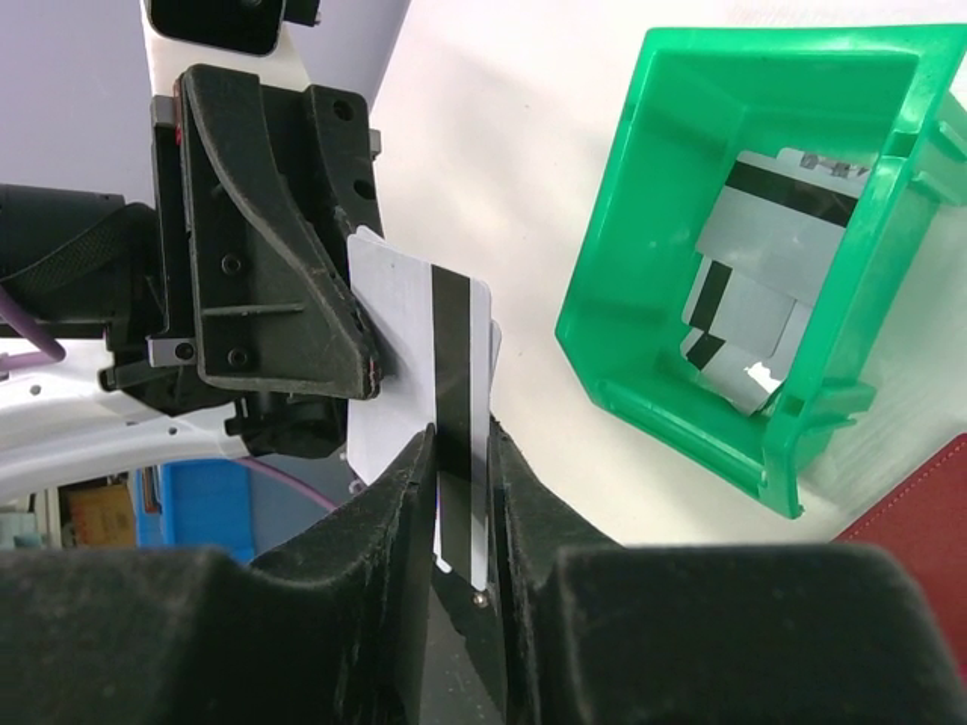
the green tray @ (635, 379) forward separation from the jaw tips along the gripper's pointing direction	113 millimeters
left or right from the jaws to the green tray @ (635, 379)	right
